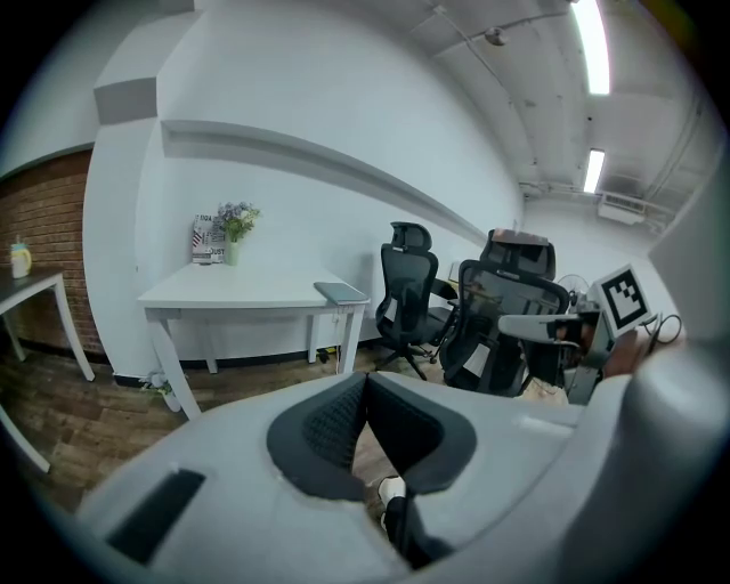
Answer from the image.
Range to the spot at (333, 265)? 121.4cm
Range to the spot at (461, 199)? 158.8cm
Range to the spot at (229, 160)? 65.6cm
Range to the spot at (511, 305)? 59.8cm
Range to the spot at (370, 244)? 133.0cm
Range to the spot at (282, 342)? 117.0cm
